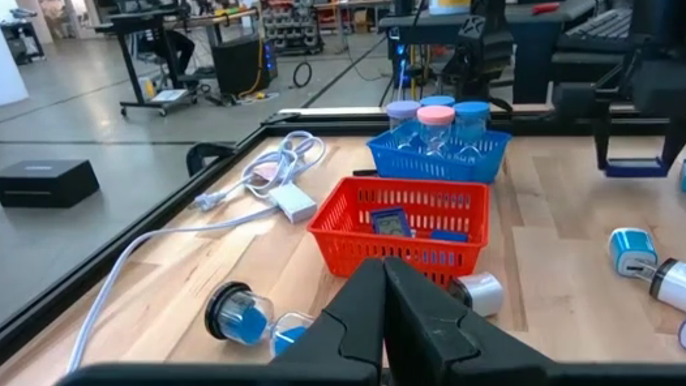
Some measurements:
Query: Please tell me the depth of the surface at (678, 101) as seen from the camera.
Result: Close to 39.9 cm.
Query: What's the depth to the surface at (249, 101)?
Result: The depth is 452.1 cm.
Query: Given the surface at (129, 170) and the surface at (112, 248), return the one farther from the camera.
Result: My answer is the surface at (129, 170).
Query: Tell me the distance between the camera and the surface at (408, 347).
Result: It's about 7.7 cm away.
